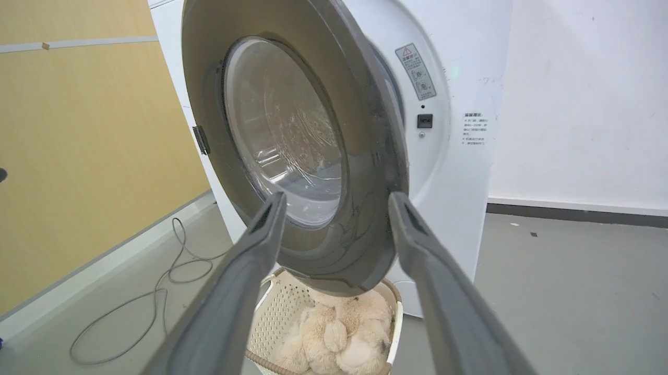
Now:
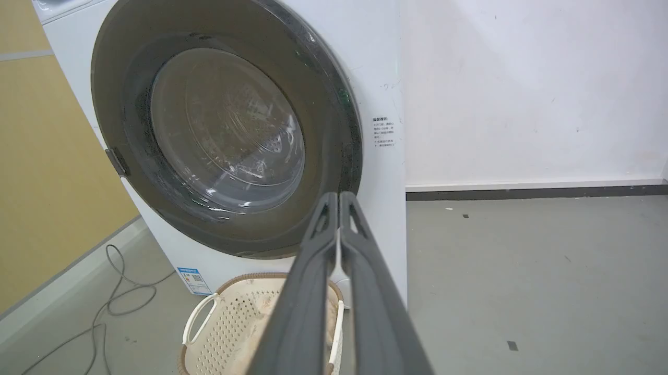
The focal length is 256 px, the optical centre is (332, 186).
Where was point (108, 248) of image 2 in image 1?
[174, 220]
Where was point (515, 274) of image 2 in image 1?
[591, 304]
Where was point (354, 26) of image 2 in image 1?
[459, 15]
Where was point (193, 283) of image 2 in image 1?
hidden
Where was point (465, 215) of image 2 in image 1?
[534, 234]
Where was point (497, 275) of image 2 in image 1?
[569, 303]
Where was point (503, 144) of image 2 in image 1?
[588, 159]
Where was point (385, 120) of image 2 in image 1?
[479, 116]
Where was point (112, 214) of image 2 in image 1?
[180, 191]
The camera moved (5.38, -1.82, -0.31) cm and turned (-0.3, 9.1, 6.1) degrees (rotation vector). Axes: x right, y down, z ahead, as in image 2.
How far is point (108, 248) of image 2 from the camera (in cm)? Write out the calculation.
In image 1: (174, 220)
Lens distortion: too large to triangulate
Depth by eye ~ 102.4 cm
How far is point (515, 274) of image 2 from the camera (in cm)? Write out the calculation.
In image 1: (591, 304)
Lens distortion: too large to triangulate
Depth by eye ~ 67.2 cm
